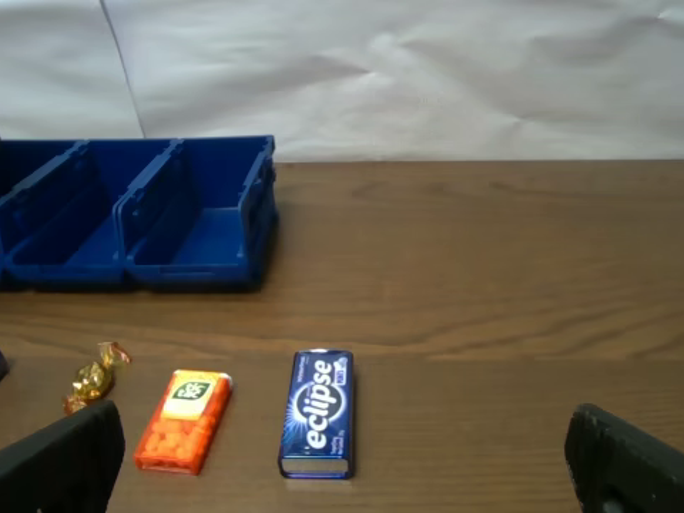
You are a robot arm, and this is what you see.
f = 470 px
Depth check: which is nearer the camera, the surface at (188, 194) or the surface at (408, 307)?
The surface at (408, 307)
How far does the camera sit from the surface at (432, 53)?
529mm
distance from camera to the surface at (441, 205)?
509mm
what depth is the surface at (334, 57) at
536mm
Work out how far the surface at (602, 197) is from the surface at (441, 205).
181mm
